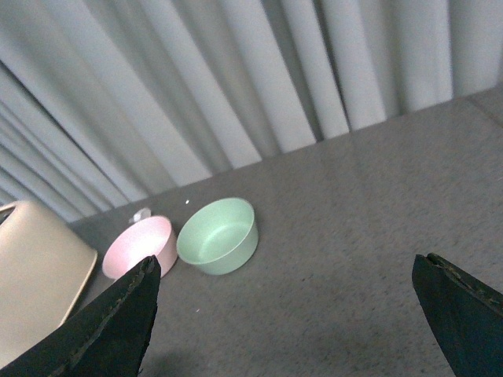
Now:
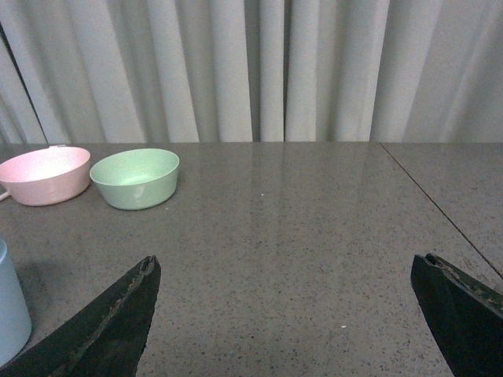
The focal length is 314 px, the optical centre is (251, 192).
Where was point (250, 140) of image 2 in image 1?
[313, 141]
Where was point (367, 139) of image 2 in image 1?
[450, 97]
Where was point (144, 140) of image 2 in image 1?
[209, 174]
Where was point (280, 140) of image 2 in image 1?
[346, 131]
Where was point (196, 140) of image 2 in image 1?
[259, 159]
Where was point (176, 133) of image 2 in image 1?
[237, 159]
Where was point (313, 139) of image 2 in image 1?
[384, 118]
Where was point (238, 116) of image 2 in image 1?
[294, 123]
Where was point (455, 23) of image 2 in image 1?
out of view
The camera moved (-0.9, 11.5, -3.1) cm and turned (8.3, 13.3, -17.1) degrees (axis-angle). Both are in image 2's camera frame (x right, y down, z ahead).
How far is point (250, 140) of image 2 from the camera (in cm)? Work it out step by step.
Same point in image 1: (313, 141)
Lens distortion: small
Without the rotation = (313, 141) rotated by (-8.3, -13.3, 17.1) degrees = (245, 196)
Parallax in y = 196 − 140 = 56 px
Pixels from centre = 196 − 192 = 4 px
Depth = (focal length × move down − pixels from centre × move ahead) / parallax = (314 × 11.5 − 4 × (-3.1)) / 56 = (3611 − (-12.4)) / 56 = 3623.4 / 56 = 64.7 cm
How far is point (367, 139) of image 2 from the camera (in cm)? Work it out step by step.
Same point in image 1: (450, 97)
Lens distortion: small
Without the rotation = (450, 97) rotated by (-8.3, -13.3, 17.1) degrees = (367, 196)
Parallax in y = 196 − 139 = 57 px
Pixels from centre = 196 − 192 = 4 px
Depth = (focal length × move down − pixels from centre × move ahead) / parallax = (314 × 11.5 − 4 × (-3.1)) / 57 = (3611 − (-12.4)) / 57 = 3623.4 / 57 = 63.6 cm
